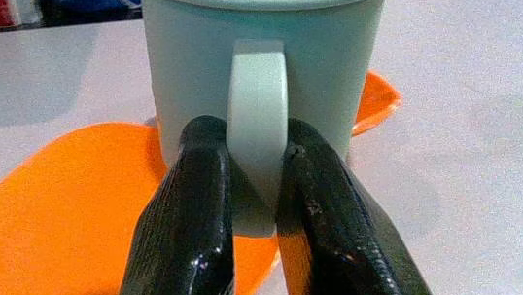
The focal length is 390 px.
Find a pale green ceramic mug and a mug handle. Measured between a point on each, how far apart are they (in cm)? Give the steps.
Pale green ceramic mug: pixel (261, 18), depth ≈ 9.3 cm
Mug handle: pixel (257, 132), depth ≈ 7.9 cm
Offset across the image ≈ 2.6 cm
Depth offset = 9.3 - 7.9 = 1.4 cm
Distance = √(offset across the image² + depth offset²) = √(2.6² + 1.4²) = 3.0 cm
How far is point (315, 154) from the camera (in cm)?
7.6
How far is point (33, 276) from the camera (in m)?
0.235
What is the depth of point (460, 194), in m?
0.292
